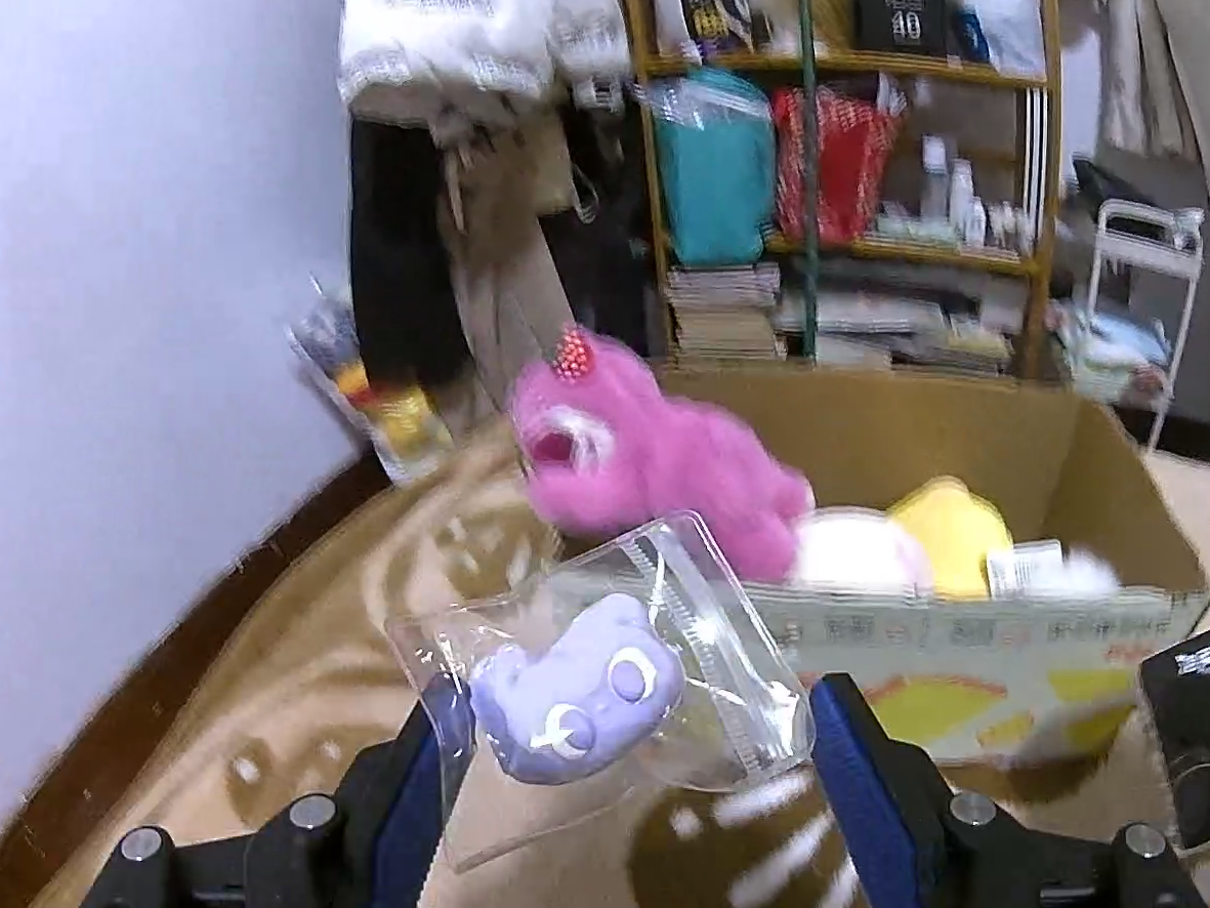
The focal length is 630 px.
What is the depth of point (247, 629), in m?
0.45
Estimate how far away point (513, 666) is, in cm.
10.7
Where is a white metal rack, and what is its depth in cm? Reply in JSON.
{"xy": [1143, 294], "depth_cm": 86.3}
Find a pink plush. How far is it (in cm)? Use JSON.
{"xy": [641, 458], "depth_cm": 20.4}
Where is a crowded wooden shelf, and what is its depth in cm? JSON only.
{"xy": [846, 161], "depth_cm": 86.1}
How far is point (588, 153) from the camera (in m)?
1.06
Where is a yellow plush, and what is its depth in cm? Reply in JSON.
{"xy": [954, 530], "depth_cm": 26.7}
